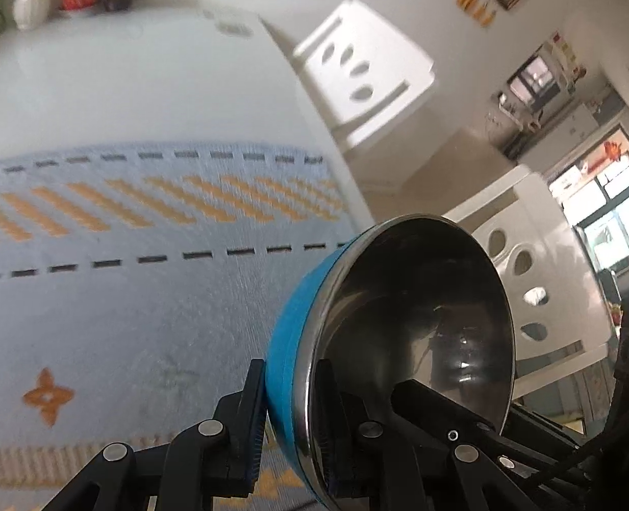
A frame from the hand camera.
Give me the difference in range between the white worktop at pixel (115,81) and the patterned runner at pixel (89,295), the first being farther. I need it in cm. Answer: 11.7 cm
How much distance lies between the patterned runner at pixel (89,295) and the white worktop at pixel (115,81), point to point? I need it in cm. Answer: 30.2 cm
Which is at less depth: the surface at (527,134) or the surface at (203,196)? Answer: the surface at (203,196)
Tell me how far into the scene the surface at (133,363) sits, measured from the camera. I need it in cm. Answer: 18.0 cm
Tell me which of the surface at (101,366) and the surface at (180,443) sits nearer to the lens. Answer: the surface at (180,443)
